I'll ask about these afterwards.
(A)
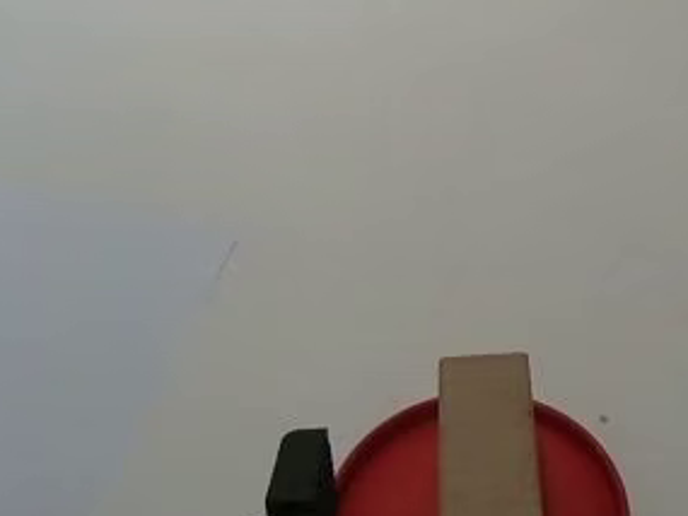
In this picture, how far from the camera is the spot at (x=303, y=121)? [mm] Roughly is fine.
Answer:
316 millimetres
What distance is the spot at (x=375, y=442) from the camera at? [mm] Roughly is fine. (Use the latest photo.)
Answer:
209 millimetres
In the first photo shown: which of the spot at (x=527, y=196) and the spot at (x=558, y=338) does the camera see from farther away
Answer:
The spot at (x=527, y=196)
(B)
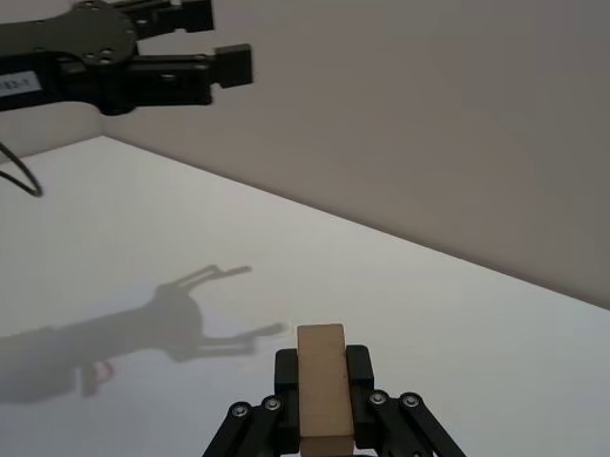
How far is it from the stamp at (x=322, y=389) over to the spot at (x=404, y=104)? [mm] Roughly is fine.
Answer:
329 millimetres
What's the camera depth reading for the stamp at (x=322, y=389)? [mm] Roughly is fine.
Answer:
151 millimetres
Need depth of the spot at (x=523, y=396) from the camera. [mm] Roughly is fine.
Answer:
298 millimetres
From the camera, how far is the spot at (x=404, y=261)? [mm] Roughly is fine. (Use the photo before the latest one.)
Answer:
267 millimetres
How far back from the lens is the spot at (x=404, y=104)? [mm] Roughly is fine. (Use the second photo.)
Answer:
421 millimetres
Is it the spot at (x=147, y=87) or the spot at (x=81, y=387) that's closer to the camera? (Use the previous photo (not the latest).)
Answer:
The spot at (x=81, y=387)
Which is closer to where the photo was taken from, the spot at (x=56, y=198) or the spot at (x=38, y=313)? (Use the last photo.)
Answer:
The spot at (x=38, y=313)
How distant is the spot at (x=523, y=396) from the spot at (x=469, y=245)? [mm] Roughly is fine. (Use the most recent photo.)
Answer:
162 millimetres
